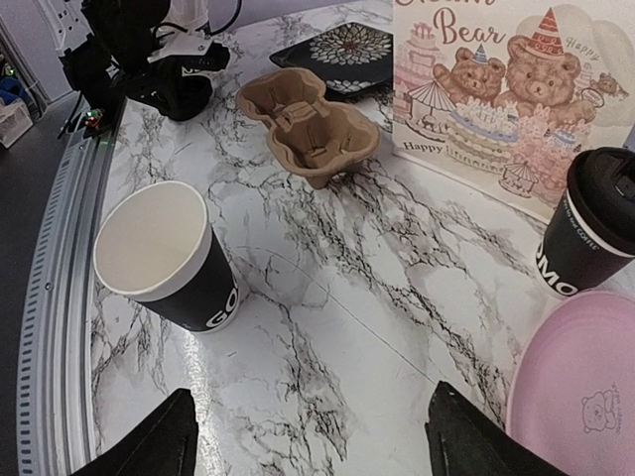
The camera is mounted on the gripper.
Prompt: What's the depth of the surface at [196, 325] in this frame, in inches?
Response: 10 in from the camera.

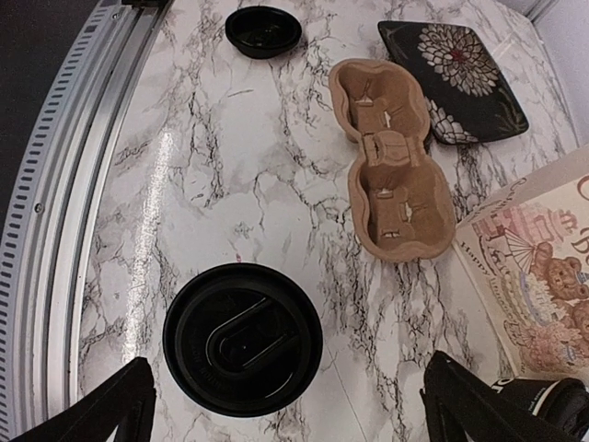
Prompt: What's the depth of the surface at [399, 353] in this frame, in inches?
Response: 11 in from the camera.

